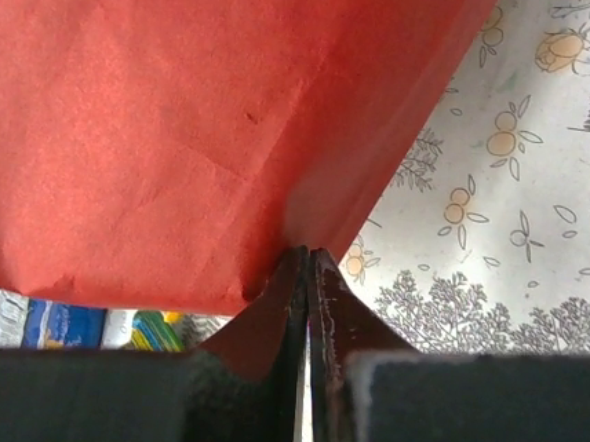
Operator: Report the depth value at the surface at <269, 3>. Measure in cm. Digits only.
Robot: 11.0
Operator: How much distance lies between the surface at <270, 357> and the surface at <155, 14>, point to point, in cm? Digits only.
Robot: 7.6
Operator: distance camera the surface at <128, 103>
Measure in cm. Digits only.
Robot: 11.6
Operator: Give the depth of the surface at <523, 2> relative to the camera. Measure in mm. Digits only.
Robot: 229
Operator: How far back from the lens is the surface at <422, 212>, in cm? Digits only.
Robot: 25.2
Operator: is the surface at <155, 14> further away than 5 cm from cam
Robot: yep
